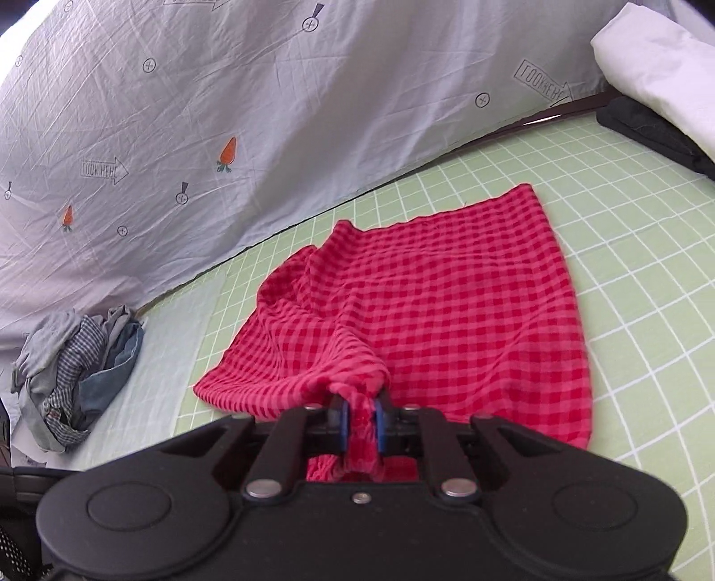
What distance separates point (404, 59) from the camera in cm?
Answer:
40 cm
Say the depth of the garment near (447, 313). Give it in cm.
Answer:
30 cm
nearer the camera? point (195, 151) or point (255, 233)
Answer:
Point (195, 151)
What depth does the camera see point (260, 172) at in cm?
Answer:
54 cm
